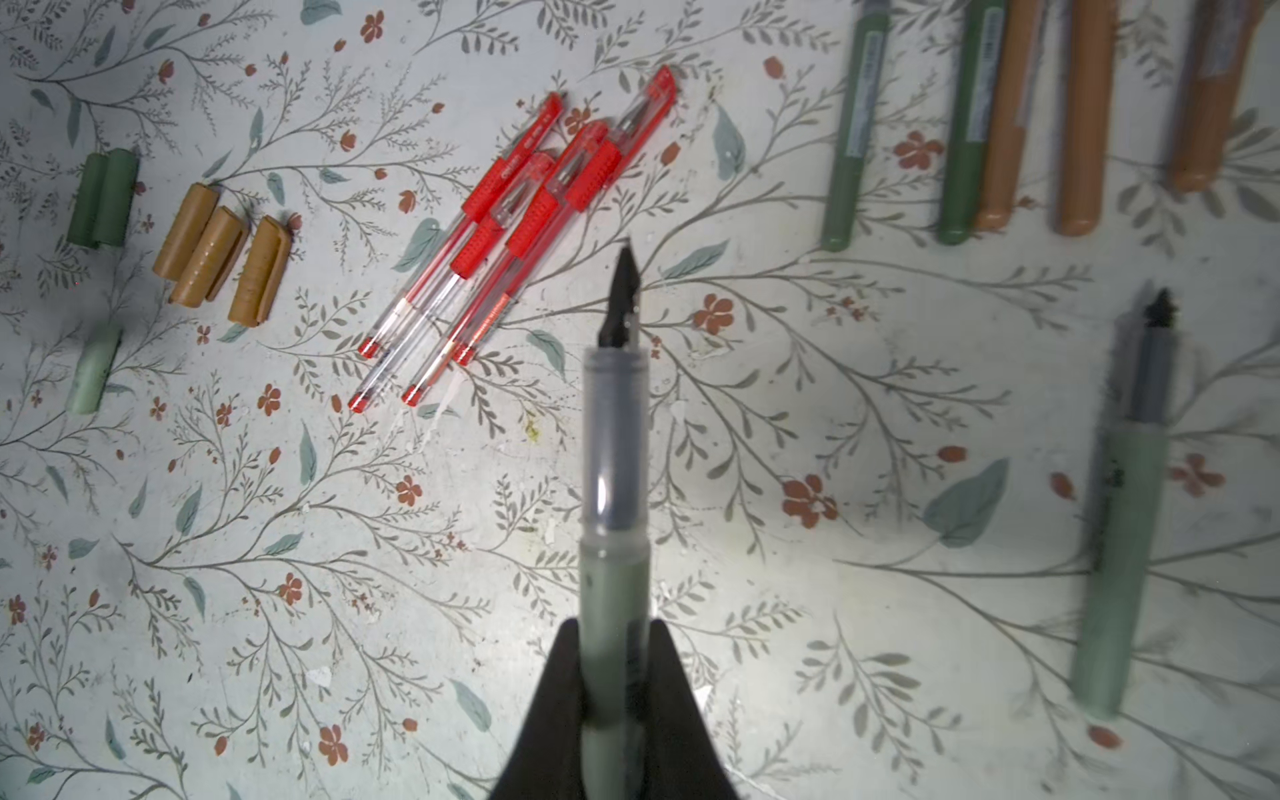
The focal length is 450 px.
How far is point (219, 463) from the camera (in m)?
0.255
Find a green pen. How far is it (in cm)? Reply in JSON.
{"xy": [869, 59], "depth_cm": 16.1}
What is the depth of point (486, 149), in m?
0.220
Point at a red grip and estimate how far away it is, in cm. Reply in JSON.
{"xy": [544, 207], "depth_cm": 19.7}
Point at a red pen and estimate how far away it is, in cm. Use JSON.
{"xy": [415, 298], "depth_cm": 22.3}
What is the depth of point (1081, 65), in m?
0.143
